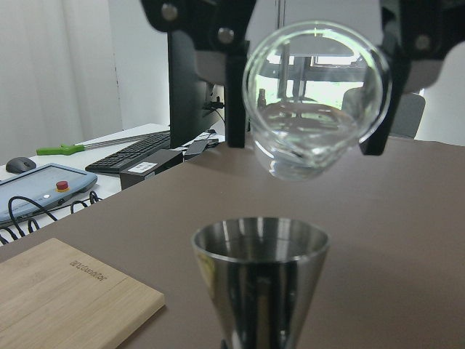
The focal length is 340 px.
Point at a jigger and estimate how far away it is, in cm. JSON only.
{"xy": [260, 263], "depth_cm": 10.0}
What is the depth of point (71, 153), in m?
1.270
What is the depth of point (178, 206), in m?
0.678
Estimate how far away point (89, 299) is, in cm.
41.1
